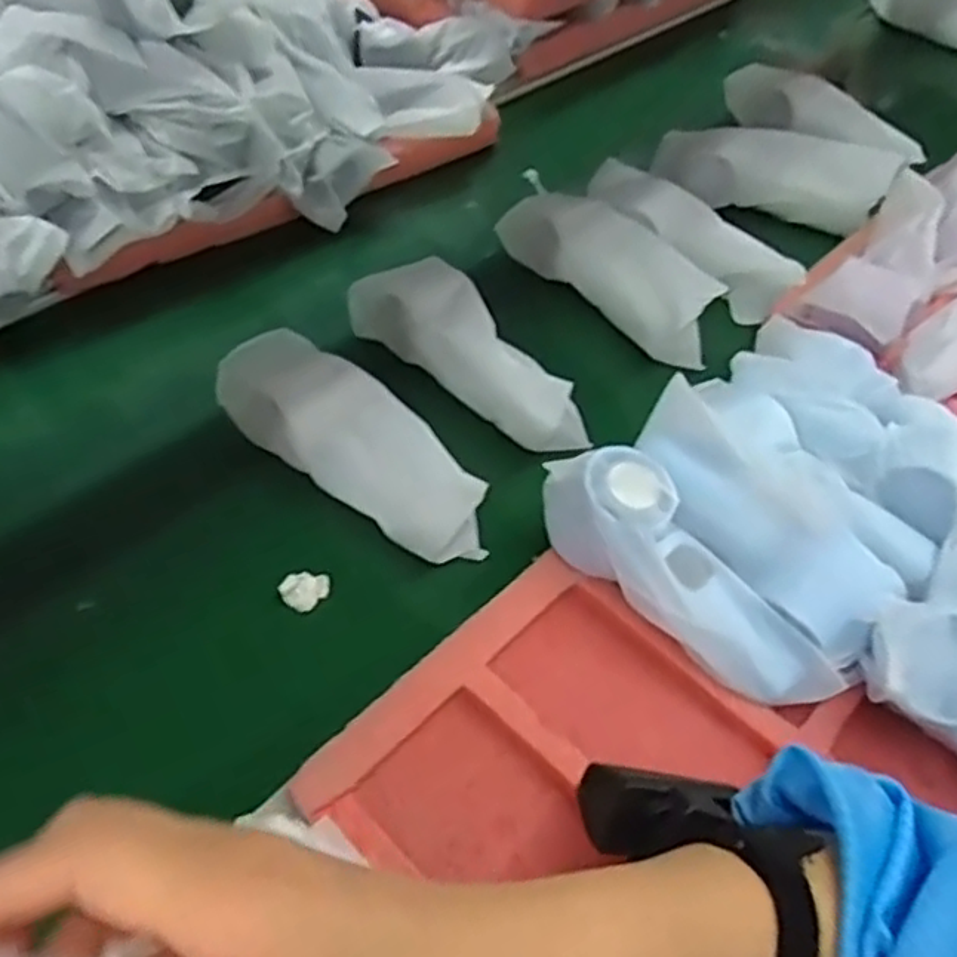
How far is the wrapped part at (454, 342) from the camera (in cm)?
57.5
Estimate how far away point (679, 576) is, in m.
0.415
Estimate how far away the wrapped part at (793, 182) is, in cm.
74.1
